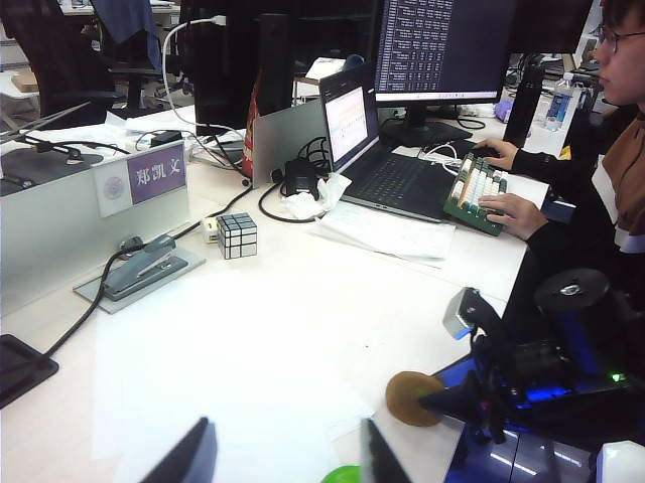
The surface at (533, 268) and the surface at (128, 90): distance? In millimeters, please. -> Around 2241 millimeters.
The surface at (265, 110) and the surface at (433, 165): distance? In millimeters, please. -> Around 481 millimeters.
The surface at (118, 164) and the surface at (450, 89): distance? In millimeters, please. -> Around 1153 millimeters.
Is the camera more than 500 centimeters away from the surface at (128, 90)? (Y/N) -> N.
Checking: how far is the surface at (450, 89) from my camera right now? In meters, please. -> Around 1.517 meters.
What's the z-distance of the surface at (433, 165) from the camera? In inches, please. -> Around 50.0 inches.
